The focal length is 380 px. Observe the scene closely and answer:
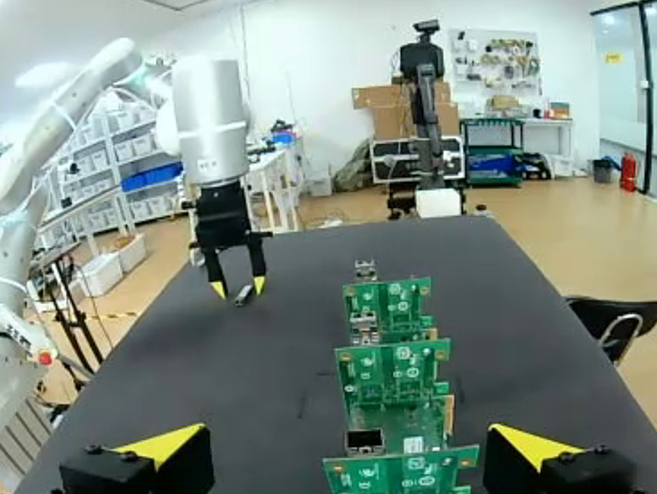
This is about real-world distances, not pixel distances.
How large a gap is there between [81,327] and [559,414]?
1744mm

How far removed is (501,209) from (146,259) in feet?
10.843

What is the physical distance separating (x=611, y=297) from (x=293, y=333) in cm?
193.6

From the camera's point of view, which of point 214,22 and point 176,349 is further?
point 214,22

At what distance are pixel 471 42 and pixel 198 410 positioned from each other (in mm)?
4571

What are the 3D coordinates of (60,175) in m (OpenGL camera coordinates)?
(-3.000, 0.909, -3.420)

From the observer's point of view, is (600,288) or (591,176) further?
(591,176)

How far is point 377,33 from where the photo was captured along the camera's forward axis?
3794mm

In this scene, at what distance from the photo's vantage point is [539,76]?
373.5cm

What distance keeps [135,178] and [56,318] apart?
3.431 m

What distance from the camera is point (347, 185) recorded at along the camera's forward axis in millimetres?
4311

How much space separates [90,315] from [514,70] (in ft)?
16.087

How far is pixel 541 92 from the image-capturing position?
380.0 cm

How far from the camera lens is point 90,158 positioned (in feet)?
14.784

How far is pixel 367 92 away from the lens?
3.767m

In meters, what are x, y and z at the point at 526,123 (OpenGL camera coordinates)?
(2.224, 1.508, -3.793)

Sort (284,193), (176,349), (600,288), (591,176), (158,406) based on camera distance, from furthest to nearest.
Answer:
(591,176) → (284,193) → (600,288) → (176,349) → (158,406)

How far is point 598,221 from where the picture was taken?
256.9 centimetres

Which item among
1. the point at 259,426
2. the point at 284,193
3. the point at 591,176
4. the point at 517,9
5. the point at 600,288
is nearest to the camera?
the point at 259,426

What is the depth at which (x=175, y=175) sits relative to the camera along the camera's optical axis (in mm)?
4374

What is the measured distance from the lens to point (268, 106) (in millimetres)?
4192

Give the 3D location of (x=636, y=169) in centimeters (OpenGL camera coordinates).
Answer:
(351.2, 105.9, -328.6)

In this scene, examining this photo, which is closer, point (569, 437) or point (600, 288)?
point (569, 437)
